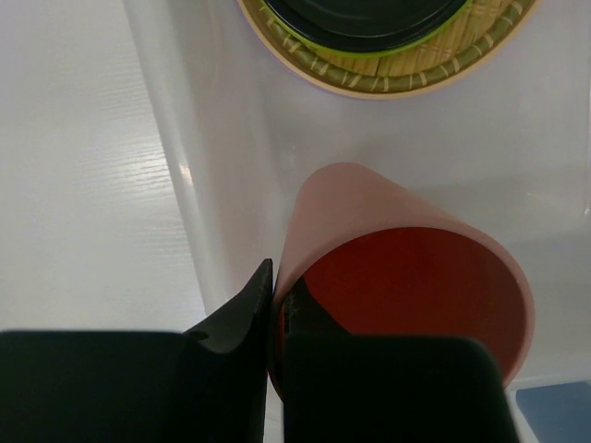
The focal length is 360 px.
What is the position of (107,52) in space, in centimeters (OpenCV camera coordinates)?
(-13.8, -12.6, 26.3)

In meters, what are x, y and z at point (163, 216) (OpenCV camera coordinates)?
(-0.108, -0.007, 0.297)

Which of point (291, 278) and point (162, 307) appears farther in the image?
point (162, 307)

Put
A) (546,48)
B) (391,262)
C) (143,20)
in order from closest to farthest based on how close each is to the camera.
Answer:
1. (143,20)
2. (391,262)
3. (546,48)

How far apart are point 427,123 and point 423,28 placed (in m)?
0.074

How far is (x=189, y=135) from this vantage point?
15.8cm

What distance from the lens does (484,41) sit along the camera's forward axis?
216 millimetres

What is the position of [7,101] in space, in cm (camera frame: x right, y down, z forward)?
(-22.0, -9.5, 27.4)

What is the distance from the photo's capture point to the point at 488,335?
126mm

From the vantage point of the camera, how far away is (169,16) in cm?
14.7

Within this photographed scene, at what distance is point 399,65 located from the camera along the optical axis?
0.746ft

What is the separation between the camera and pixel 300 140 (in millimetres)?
275

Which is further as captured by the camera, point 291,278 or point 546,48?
point 546,48

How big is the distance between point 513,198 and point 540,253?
5.7cm

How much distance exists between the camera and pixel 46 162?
287mm

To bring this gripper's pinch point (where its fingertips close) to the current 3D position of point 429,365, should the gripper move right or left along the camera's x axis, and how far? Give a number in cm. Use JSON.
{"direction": "right", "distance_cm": 1.8}

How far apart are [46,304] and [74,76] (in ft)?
0.656

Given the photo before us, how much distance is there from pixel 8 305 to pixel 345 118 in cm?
33.9

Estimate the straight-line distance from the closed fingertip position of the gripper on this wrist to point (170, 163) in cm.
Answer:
6.8

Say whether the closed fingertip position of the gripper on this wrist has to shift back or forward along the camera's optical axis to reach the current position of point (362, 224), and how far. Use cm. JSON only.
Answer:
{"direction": "back", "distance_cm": 4.8}

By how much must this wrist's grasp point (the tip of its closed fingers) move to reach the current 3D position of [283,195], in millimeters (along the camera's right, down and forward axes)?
(-3, -40, 136)

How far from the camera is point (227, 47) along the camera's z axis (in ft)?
0.841

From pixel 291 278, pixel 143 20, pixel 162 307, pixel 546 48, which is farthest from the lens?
pixel 162 307

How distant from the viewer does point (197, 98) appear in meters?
0.159

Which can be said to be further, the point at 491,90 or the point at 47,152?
the point at 47,152

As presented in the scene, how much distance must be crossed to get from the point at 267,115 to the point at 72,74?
5.87 inches

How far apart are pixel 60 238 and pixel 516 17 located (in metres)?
0.368
